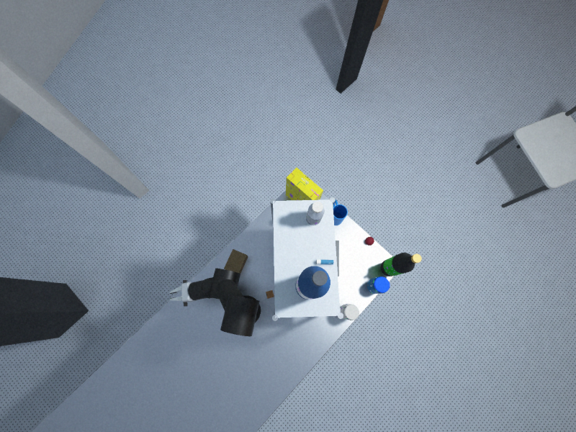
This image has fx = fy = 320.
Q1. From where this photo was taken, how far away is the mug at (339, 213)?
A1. 1.47 m.

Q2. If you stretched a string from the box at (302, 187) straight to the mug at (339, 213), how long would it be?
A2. 0.28 m.

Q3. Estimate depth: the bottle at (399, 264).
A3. 1.21 m.

